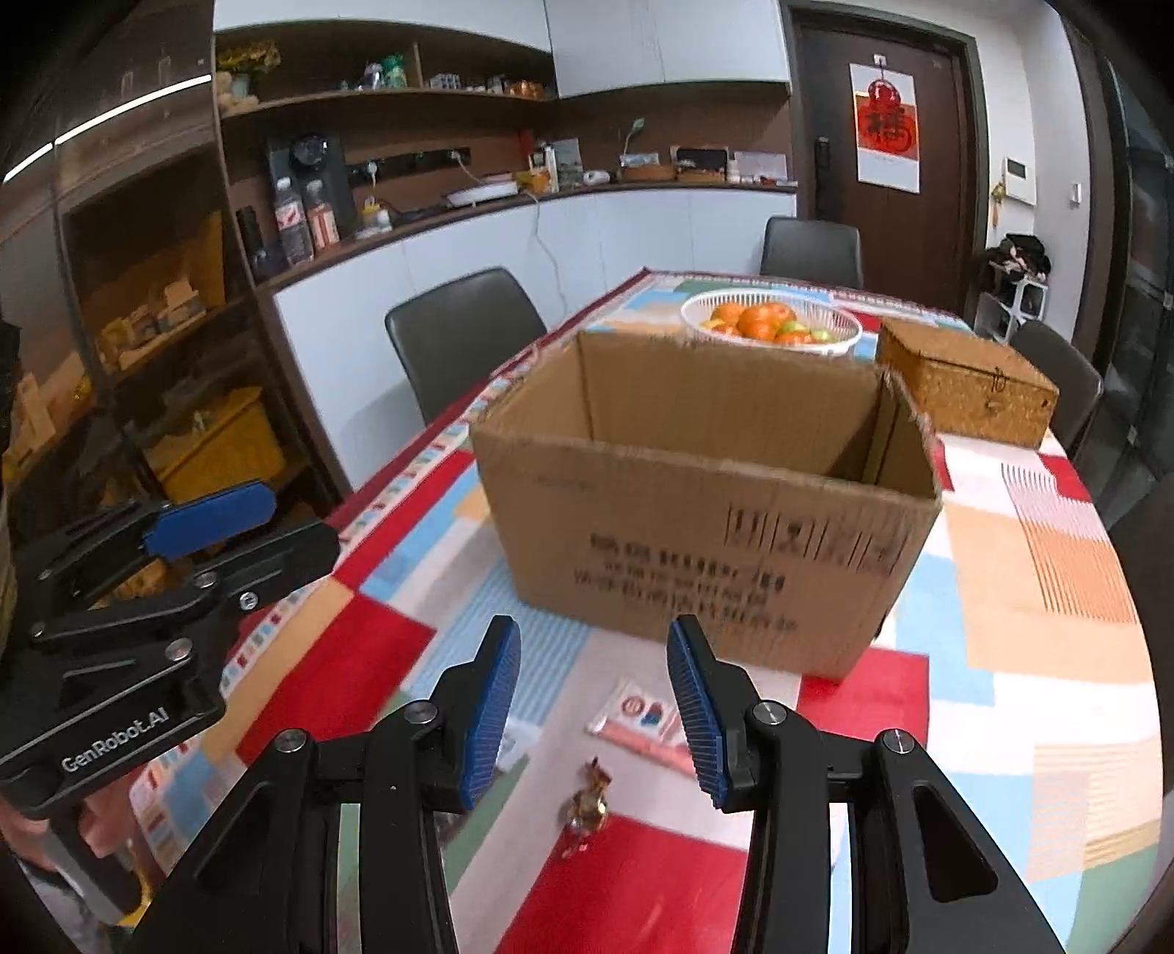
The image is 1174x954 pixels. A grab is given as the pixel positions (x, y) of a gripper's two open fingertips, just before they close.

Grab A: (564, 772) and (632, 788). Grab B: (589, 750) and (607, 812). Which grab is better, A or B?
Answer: A

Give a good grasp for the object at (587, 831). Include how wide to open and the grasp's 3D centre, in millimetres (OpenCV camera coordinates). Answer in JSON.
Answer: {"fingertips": [[539, 782], [649, 823]], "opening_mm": 66, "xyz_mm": [0, 161, 208]}

